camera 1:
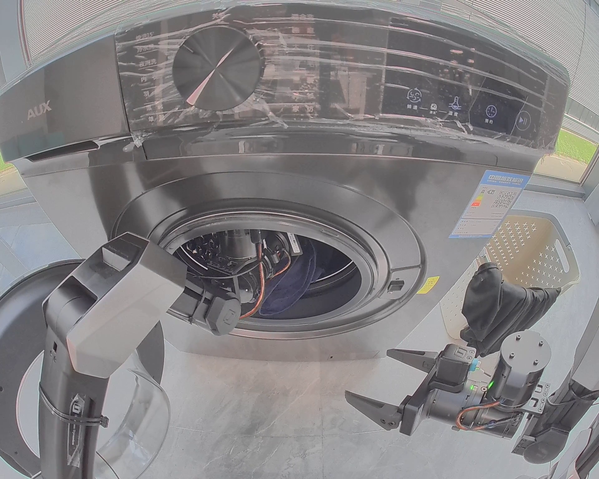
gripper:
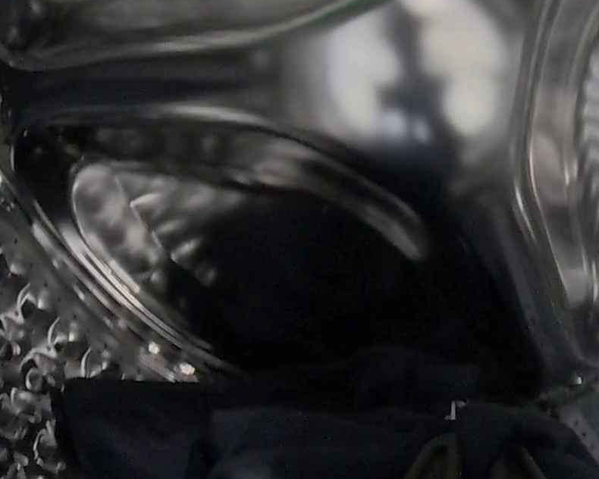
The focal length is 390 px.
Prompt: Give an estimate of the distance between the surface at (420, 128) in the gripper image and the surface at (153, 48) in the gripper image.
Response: Approx. 0.122 m

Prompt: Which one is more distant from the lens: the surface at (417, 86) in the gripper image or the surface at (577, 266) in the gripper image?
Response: The surface at (577, 266) in the gripper image

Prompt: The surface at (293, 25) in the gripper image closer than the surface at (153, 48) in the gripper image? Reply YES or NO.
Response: YES

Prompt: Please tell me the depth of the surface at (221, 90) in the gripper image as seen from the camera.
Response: Approx. 0.173 m

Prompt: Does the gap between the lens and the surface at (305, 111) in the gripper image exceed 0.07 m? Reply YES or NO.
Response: YES

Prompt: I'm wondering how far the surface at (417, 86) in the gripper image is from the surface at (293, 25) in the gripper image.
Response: Approx. 0.055 m

